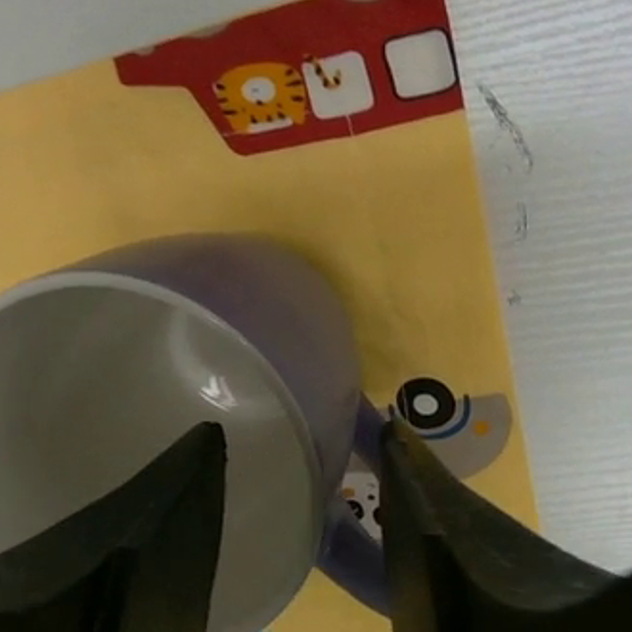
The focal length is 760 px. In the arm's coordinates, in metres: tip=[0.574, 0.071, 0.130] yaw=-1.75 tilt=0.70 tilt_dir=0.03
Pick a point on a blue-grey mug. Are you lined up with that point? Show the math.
Blue-grey mug: at (83, 368)
Going straight down, the gripper lands at: (309, 419)
Gap right in the image ≈ -0.064 m
Gap up in the image ≈ 0.003 m
Image right, in the arm's axes = (cos(yaw), sin(yaw)) = (cos(-1.75), sin(-1.75)) = (-0.178, -0.984)
Image up, in the arm's axes = (-sin(yaw), cos(yaw)) = (0.984, -0.178)
Move = gap right · image right + gap up · image up = -0.064 · (-0.178, -0.984) + 0.003 · (0.984, -0.178) = (0.014, 0.062) m
Target = tip + move = (0.574, 0.071) + (0.014, 0.062) = (0.588, 0.133) m
Length of the move = √(0.014² + 0.062²) = 0.064 m
Lined up (within 0.02 m)? 0.064 ≥ 0.02, so no
